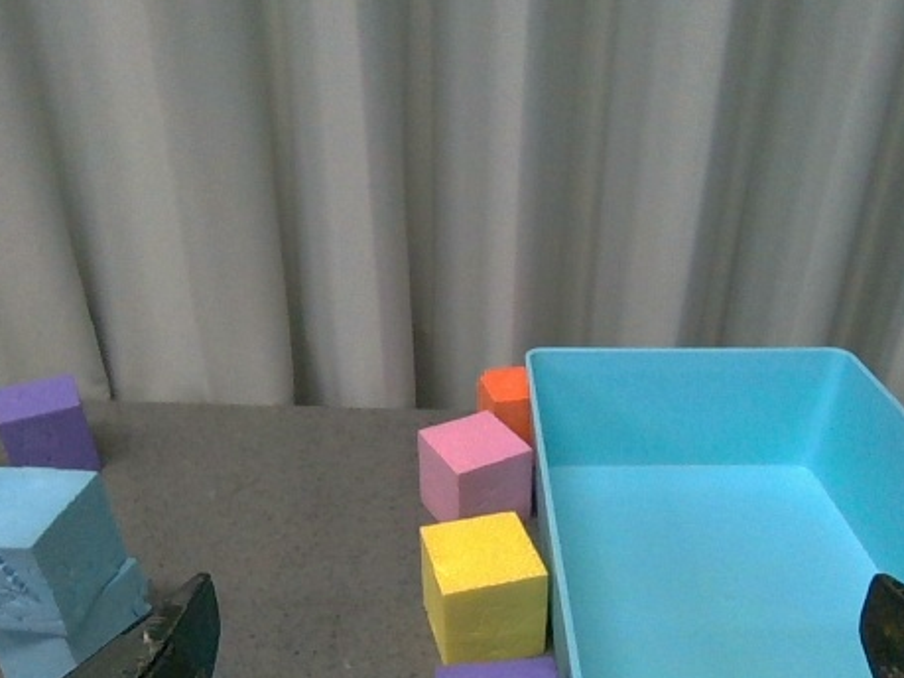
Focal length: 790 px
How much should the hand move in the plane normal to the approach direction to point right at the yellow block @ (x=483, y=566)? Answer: Right by 4 mm, then down by 215 mm
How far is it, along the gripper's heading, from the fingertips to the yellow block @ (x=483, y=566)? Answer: Around 256 mm
